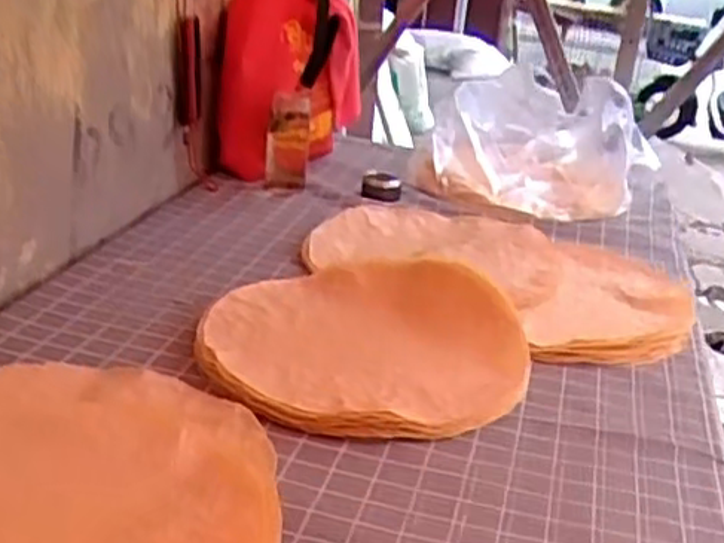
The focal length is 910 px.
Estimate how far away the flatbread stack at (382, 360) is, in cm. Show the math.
Endpoints: (194, 352), (530, 354)
Physical span ≈ 37.1 cm
Span in pixels = √((530 − 194)² + (354 − 352)²) = 336 px
Depth = focal length × physical span / span in pixels = 910 × 37.1 / 336 = 100.5 cm
